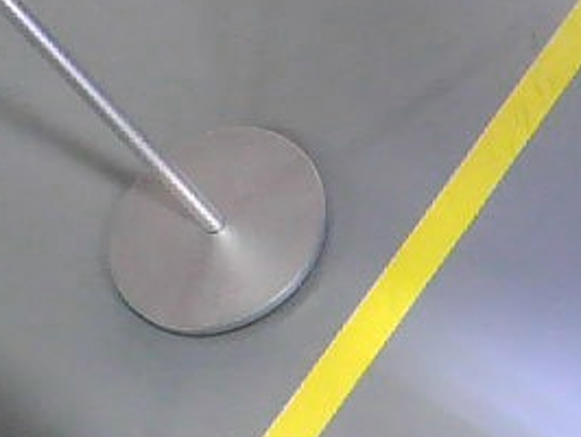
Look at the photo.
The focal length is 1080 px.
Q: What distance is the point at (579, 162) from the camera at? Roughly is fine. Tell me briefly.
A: Looks like 119 centimetres.
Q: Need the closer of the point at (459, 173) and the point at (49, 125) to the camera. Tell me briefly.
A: Looks like the point at (459, 173).
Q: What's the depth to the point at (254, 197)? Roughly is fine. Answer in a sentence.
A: I'd estimate 132 centimetres.
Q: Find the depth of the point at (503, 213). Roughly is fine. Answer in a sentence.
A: It's about 120 centimetres away.
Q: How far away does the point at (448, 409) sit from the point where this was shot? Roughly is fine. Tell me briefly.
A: Estimated at 110 centimetres.
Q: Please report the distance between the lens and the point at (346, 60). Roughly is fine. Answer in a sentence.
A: It's about 140 centimetres away.
